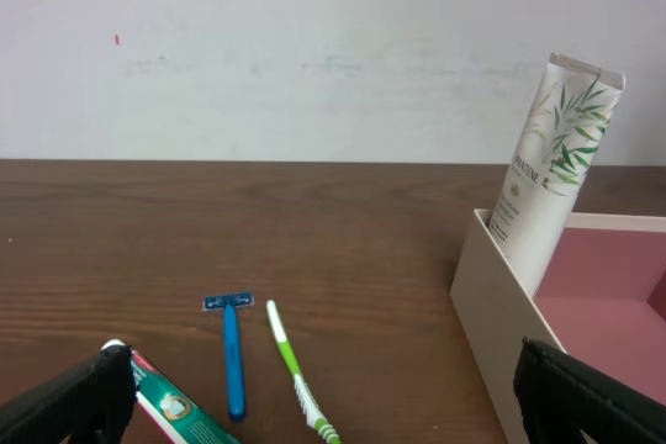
Q: In the camera image, which side of the tube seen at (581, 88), right or left, is the one farther from the gripper? Answer in JSON.
A: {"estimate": "right"}
Q: Is the gripper's left side, from the camera's view, the side facing the tube? Answer in JSON.
A: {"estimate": "no"}
